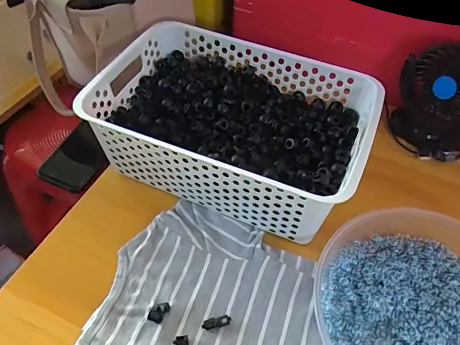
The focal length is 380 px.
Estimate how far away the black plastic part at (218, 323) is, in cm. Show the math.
Edge pixels: (201, 325), (231, 319)
Real size ≈ 3.0 cm
Size in the image = √((231 - 201)² + (325 - 319)²) = 31 px
Distance = focal length · real size / size in the image = 380 · 3.0 / 31 = 36.8 cm
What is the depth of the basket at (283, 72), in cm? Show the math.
Edge pixels: (83, 87), (360, 181)
Real size ≈ 36.1 cm
Size in the image = √((360 - 83)² + (181 - 87)²) = 293 px
Distance = focal length · real size / size in the image = 380 · 36.1 / 293 = 46.8 cm
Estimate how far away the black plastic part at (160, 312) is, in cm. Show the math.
Edge pixels: (166, 302), (152, 321)
Real size ≈ 2.4 cm
Size in the image = √((166 - 152)² + (321 - 302)²) = 24 px
Distance = focal length · real size / size in the image = 380 · 2.4 / 24 = 38.0 cm
